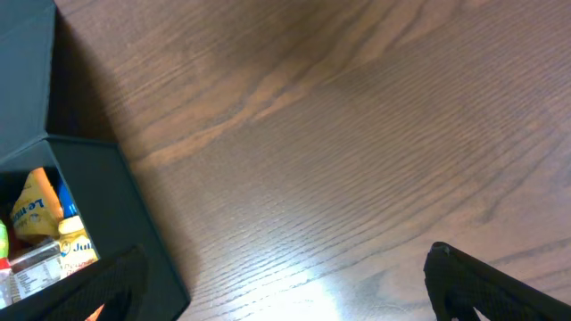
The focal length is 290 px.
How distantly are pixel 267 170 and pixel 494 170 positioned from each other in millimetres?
208

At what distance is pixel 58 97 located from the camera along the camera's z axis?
0.308 metres

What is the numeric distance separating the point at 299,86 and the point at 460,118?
0.498 feet

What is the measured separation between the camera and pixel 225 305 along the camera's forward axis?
284 millimetres

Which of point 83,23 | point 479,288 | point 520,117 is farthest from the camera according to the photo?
point 83,23

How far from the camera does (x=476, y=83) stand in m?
0.262

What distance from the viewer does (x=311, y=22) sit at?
0.917 feet

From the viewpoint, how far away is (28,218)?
25.4 cm

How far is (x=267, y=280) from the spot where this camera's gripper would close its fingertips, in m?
0.204

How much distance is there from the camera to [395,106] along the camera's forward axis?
0.270 m

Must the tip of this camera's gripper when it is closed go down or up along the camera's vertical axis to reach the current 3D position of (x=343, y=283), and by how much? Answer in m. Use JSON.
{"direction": "down", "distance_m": 0.082}

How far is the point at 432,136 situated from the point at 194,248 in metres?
0.252

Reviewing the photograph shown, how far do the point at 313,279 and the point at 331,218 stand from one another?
61mm

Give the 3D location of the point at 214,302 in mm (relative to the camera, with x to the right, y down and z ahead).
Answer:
(-68, 142, 286)

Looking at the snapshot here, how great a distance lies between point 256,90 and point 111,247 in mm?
185

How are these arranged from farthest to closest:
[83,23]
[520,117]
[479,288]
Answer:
[83,23] → [520,117] → [479,288]

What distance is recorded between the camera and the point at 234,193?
28.5 centimetres

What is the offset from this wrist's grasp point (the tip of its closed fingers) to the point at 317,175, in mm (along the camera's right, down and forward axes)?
(33, -20, 182)

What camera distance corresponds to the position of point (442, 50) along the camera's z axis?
0.266 metres

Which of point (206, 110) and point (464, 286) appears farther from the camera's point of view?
point (206, 110)

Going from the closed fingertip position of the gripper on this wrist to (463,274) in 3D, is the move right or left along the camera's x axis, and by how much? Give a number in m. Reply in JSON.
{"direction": "right", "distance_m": 0.047}

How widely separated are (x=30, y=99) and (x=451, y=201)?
378mm

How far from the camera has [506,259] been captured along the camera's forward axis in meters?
0.257

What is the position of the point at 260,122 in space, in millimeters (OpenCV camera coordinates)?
(-21, -36, 283)

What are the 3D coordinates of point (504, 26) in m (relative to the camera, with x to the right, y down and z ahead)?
(0.202, -0.121, 0.260)

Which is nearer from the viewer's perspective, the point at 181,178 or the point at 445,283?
the point at 445,283

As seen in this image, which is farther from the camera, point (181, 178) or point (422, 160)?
point (181, 178)
